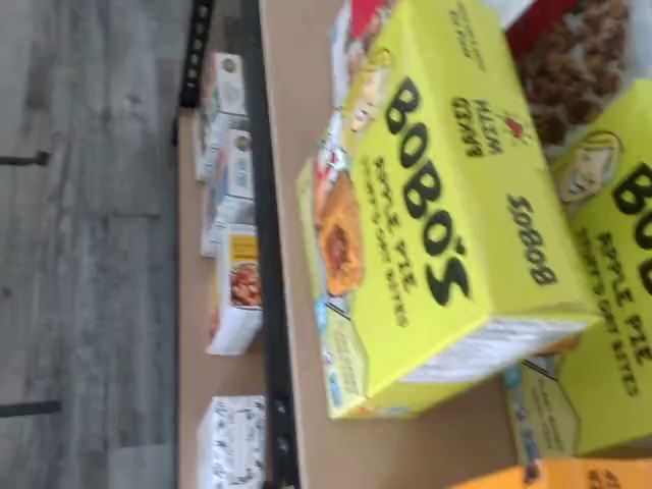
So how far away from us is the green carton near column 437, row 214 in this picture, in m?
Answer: 0.23 m.
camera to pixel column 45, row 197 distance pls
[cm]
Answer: 110 cm.
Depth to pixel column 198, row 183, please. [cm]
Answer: 113 cm.
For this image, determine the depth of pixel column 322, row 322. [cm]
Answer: 33 cm.
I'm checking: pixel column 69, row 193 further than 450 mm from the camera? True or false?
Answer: True.
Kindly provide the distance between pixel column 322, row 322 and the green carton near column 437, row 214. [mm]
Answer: 121 mm.
